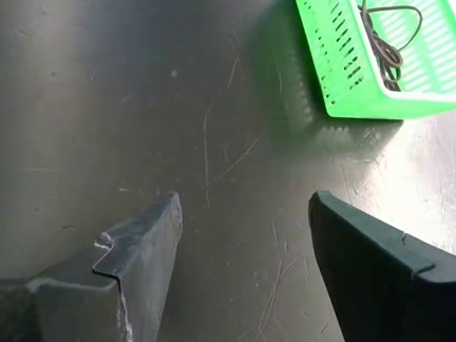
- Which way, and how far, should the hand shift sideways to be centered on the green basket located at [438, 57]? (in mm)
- Right: 158 millimetres.
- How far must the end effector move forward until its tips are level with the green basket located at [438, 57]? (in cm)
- 17.6 centimetres.
